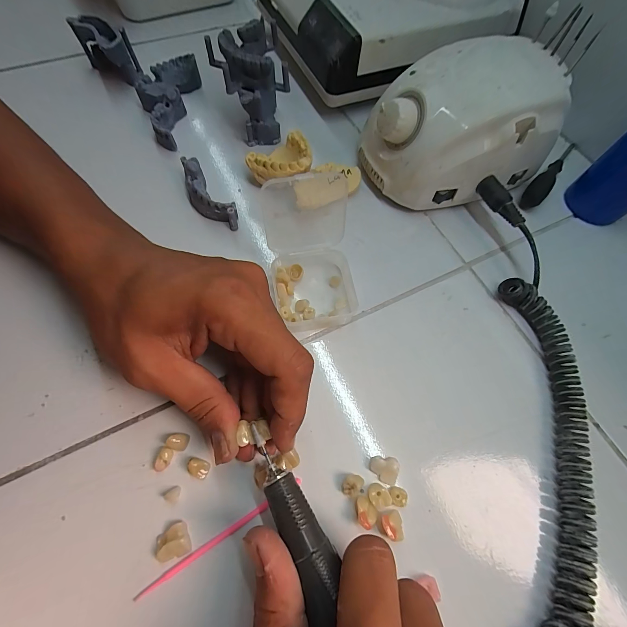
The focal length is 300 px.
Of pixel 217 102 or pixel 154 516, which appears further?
pixel 217 102

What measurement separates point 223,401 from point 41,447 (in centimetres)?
11.8

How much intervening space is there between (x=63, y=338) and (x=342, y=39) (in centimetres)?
31.9

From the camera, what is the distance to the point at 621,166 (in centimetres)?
24.0

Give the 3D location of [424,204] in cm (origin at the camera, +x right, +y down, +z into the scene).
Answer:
(9.3, -9.1, 25.5)

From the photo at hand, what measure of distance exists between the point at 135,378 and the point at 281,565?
108mm

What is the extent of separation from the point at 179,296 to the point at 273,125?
0.210m

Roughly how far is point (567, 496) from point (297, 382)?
0.172m

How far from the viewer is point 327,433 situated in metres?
0.191

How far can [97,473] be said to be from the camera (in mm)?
176

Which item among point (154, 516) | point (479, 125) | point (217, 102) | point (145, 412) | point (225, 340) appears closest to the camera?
point (225, 340)

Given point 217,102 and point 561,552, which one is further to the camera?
point 217,102

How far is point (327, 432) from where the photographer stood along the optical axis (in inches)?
7.51

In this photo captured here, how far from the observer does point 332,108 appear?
0.993 feet

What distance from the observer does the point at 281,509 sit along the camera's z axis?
5.66 inches

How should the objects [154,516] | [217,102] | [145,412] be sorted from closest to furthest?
[154,516]
[145,412]
[217,102]

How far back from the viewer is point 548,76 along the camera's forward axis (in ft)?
0.713

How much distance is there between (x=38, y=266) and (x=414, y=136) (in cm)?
29.4

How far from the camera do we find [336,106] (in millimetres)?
294

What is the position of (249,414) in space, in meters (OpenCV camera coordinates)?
(-0.037, 0.058, 0.175)

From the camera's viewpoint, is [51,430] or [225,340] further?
[51,430]

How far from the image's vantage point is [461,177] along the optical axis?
9.25 inches

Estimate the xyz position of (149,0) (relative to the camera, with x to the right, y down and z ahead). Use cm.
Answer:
(-18.2, -34.8, 33.7)
